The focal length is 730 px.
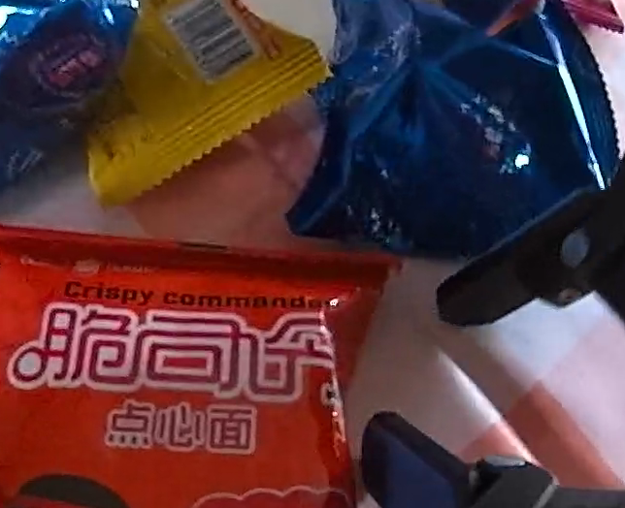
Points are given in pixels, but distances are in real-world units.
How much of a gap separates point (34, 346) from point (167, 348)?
0.026 meters

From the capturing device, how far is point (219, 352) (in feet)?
0.444

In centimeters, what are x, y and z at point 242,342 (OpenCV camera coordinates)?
(-1.3, 1.7, 13.8)

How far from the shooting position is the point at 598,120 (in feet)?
0.545

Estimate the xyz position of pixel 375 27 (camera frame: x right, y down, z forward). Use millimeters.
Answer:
(17, -56, 173)

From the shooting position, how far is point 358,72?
0.171 meters

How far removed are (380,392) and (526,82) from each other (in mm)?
78

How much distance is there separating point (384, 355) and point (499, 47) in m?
0.075

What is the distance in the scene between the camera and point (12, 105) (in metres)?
0.144

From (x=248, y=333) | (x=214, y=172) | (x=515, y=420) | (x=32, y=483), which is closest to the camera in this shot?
(x=32, y=483)

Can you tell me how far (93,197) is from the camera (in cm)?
17.9

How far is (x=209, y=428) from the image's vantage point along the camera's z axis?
127mm

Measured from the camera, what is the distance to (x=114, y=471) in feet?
0.396

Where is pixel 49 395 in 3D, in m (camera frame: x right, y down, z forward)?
(-0.048, 0.026, 0.126)

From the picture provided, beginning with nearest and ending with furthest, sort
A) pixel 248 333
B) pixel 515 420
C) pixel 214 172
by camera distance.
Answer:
pixel 248 333 → pixel 515 420 → pixel 214 172

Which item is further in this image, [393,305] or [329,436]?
[393,305]

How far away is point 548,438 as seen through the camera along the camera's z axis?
0.538 feet

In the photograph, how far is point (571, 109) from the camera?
159 millimetres

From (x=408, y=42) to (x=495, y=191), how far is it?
0.039 meters

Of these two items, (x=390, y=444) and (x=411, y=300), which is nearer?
(x=390, y=444)

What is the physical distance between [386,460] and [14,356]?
0.238ft

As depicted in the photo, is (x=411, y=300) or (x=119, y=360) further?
(x=411, y=300)

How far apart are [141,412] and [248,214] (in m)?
0.071
